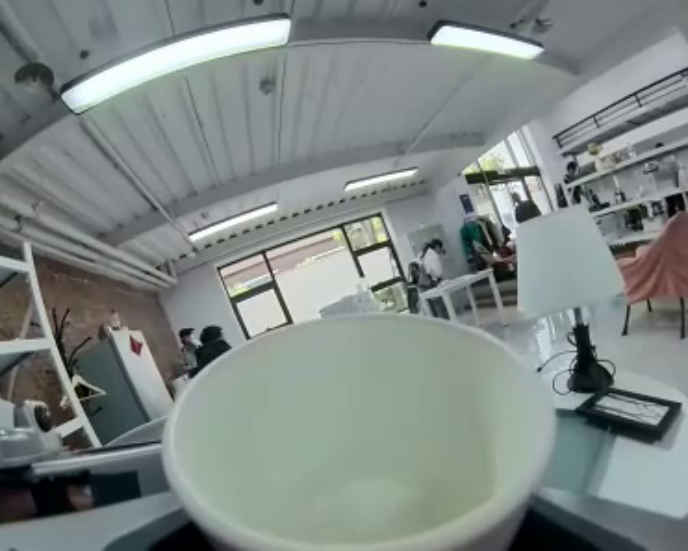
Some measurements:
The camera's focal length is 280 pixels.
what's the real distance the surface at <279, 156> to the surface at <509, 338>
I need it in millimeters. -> 3303 millimeters.
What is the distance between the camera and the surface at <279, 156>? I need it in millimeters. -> 3305 millimeters.
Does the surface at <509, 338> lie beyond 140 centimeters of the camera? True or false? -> True.
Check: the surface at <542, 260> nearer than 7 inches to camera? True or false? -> False.
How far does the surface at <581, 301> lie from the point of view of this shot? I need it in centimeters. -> 38.4 centimeters.
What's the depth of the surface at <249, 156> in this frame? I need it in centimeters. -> 306.0 centimeters.
